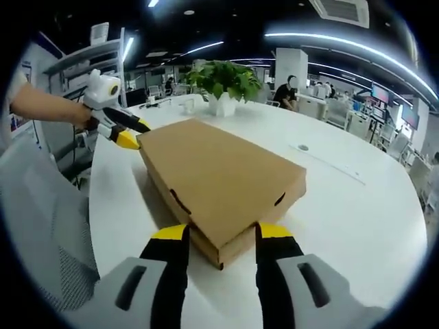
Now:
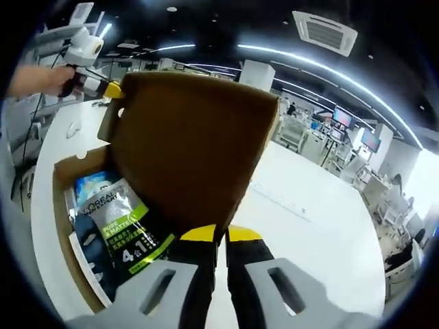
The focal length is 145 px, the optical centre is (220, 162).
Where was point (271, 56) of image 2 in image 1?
[299, 40]
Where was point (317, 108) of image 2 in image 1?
[356, 88]
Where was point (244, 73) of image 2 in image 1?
[279, 62]
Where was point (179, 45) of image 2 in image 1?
[207, 45]
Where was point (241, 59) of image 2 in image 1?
[272, 48]
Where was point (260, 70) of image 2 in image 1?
[293, 56]
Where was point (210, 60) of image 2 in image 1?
[242, 54]
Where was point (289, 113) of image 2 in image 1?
[330, 96]
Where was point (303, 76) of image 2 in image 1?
[335, 56]
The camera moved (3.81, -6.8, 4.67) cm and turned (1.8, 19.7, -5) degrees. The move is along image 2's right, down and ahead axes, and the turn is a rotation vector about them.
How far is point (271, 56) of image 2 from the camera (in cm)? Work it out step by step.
Match in image 1: (299, 40)
Lens distortion: too large to triangulate
Depth by eye ≈ 366.4 cm
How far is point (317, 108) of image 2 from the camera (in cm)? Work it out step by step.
Match in image 1: (356, 88)
Lens distortion: too large to triangulate
Depth by eye ≈ 490.3 cm
